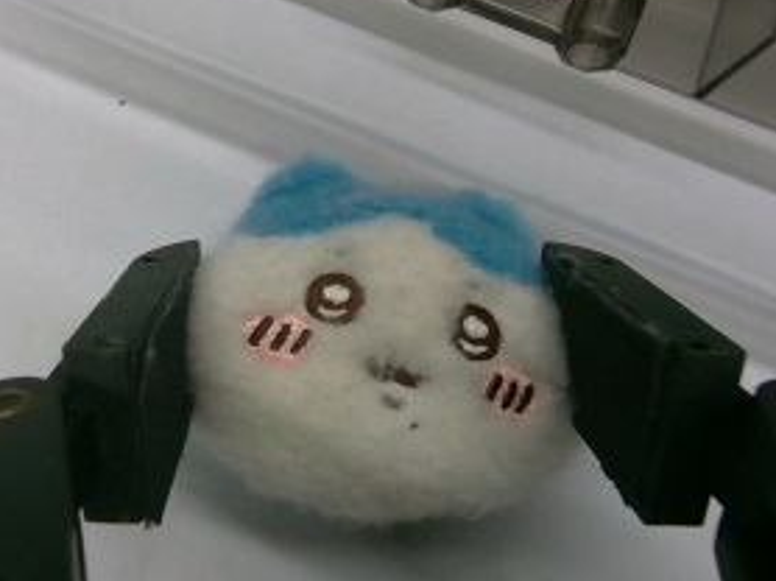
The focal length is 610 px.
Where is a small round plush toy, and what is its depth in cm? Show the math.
Location: (381, 381)
Endpoints: (192, 356), (556, 322)
Span in the image = sqrt((556 - 192)**2 + (356 - 322)**2) = 366 px
Real span ~ 5.2 cm
Distance = focal length * real span / span in the image = 610 * 5.2 / 366 = 8.7 cm
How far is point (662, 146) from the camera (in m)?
0.14
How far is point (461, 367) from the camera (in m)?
0.08
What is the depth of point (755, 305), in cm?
12.4
